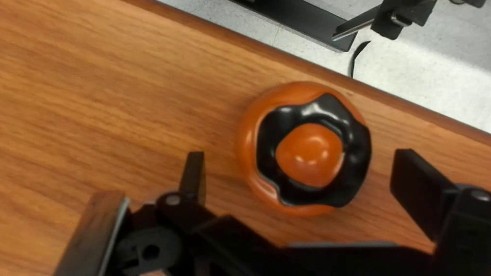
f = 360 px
From where the picture was taken, the donut near (304,149) is about 17.0 cm away.
Going straight from the counter near (71,72) to the donut near (304,149) covers 12.4 cm.
For the donut near (304,149), the width is 6.7 cm.
The image puts the counter near (71,72) at a depth of 18.4 cm.
